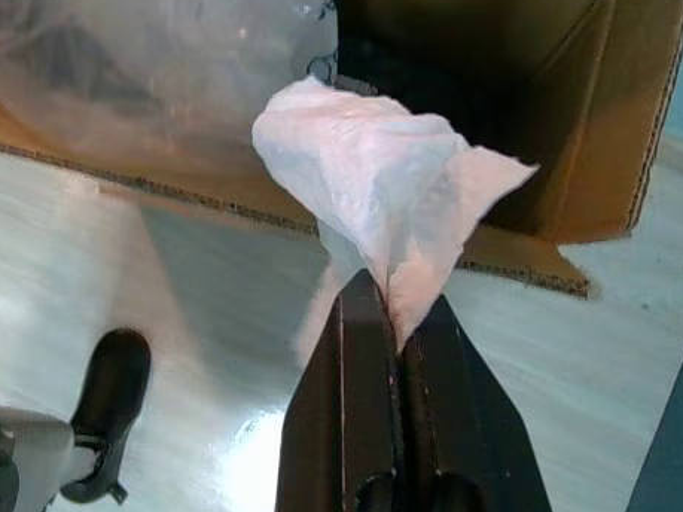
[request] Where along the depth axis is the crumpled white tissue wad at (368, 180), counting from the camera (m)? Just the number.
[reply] 0.094
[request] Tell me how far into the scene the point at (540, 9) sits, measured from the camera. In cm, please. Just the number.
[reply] 42.5
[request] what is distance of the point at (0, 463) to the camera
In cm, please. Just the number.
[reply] 35.3
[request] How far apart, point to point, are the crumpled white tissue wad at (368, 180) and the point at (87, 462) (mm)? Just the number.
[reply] 602
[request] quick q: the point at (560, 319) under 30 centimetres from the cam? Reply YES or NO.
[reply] NO
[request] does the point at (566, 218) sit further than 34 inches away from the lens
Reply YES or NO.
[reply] NO
